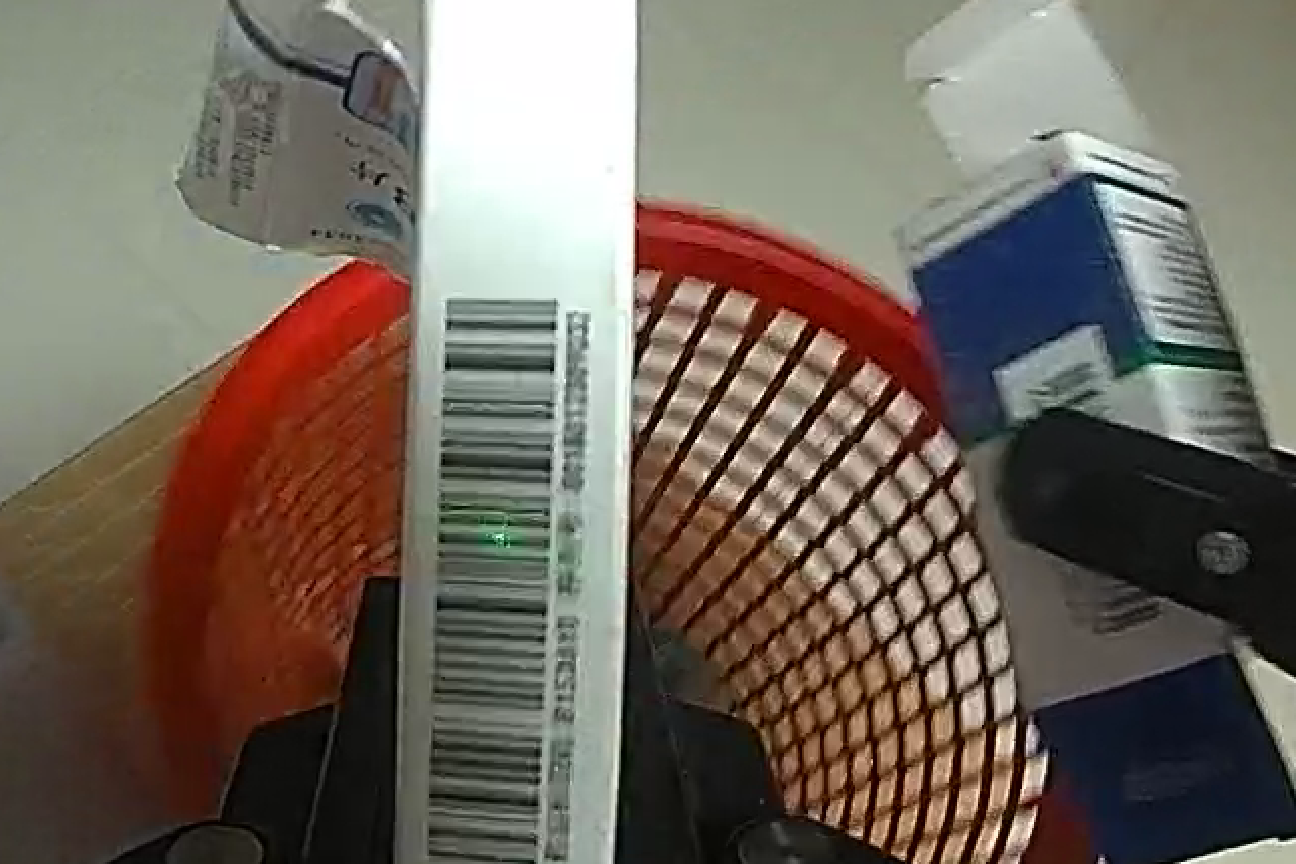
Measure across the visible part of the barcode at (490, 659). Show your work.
Real size ≈ 3.5 cm
Endpoints: (484, 861), (501, 300)
Apparent size = √((501 - 484)² + (861 - 300)²) = 561 px
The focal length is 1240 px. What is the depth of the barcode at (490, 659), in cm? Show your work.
Distance = focal length · real size / apparent size = 1240 · 3.5 / 561 = 7.7 cm
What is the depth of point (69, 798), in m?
0.212
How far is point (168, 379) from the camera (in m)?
1.156
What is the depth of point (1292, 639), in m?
0.109
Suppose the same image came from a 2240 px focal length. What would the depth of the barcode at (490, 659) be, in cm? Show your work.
Distance = focal length · real size / apparent size = 2240 · 3.5 / 561 = 14.0 cm
